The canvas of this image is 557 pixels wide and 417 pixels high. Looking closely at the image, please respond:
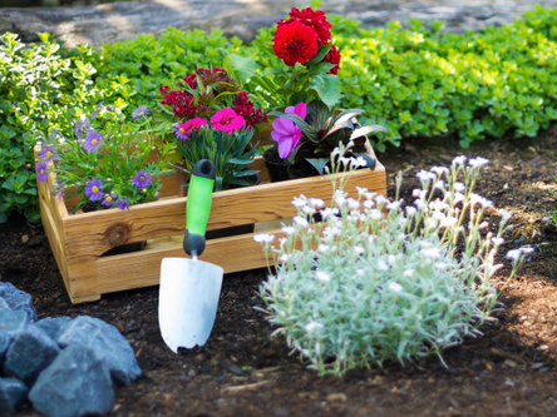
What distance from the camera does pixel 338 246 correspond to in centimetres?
245

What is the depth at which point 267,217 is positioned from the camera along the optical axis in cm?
283

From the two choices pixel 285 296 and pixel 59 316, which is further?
pixel 59 316

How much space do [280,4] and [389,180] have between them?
4.74 ft

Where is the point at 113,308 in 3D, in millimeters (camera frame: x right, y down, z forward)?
(-549, 335, 2746)

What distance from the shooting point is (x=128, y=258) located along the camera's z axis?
275 centimetres

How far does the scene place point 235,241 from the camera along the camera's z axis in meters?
2.83

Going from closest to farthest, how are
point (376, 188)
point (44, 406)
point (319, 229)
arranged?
point (44, 406) → point (319, 229) → point (376, 188)

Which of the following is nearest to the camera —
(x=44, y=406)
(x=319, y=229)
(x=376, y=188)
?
(x=44, y=406)

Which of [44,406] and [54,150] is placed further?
[54,150]

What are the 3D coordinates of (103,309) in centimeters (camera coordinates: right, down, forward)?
(-58, 34, 274)

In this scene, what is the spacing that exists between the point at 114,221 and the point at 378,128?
0.98m

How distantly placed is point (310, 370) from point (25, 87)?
5.62 ft

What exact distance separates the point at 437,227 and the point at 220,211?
0.76 meters

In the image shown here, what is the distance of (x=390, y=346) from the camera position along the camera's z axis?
2168 millimetres

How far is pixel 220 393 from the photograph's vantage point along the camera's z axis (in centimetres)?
213

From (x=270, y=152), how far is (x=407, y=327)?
41.0 inches

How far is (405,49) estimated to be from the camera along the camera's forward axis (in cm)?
430

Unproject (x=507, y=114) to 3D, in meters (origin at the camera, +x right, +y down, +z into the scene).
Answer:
(1.10, -0.45, 3.92)

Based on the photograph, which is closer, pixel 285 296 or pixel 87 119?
pixel 285 296

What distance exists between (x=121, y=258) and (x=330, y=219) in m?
0.79

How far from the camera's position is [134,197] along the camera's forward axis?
2.72 m

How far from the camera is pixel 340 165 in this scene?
299cm
